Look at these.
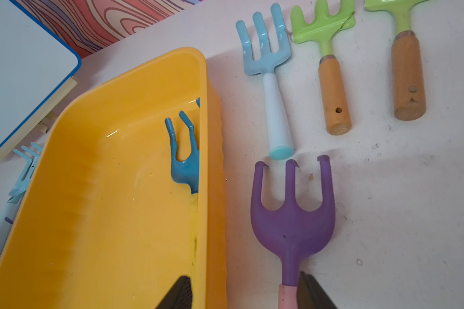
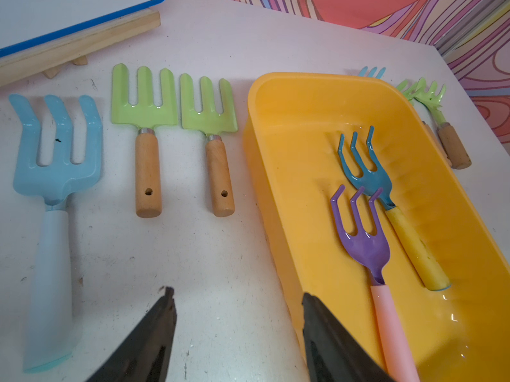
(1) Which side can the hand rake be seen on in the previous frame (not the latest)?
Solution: Right
